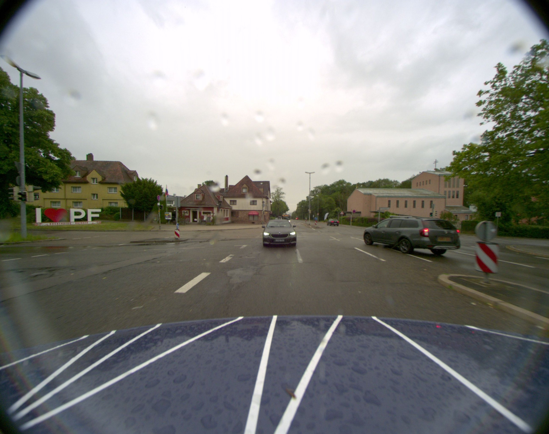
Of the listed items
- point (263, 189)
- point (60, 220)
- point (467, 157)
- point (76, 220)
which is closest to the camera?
point (467, 157)

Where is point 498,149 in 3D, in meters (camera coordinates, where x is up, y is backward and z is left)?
(4.39, -12.11, -13.97)

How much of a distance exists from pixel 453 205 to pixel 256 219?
205ft

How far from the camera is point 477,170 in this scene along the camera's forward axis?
1321 cm

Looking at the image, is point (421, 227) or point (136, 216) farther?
point (136, 216)

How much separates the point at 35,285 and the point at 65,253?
5.75m

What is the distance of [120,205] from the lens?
34697 millimetres

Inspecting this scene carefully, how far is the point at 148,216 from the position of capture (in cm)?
2945

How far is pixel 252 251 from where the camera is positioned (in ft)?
32.2

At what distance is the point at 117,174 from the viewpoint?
117ft

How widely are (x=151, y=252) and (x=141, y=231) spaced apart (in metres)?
13.7

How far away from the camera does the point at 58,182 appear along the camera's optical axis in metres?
22.7

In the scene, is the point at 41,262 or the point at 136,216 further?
the point at 136,216

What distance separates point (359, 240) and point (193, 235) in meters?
15.0

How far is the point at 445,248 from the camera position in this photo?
704 cm

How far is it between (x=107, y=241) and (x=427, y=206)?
7323 centimetres

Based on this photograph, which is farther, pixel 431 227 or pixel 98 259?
pixel 98 259

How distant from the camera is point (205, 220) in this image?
32.1 meters

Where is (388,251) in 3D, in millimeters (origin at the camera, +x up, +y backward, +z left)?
(-1504, -8973, -5277)

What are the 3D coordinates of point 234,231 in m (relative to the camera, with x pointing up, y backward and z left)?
(-1.51, -22.88, 4.85)

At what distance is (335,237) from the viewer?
49.4ft

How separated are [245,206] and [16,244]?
3415 centimetres

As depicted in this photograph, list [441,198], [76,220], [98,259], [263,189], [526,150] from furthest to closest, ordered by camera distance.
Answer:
[441,198] → [263,189] → [76,220] → [526,150] → [98,259]
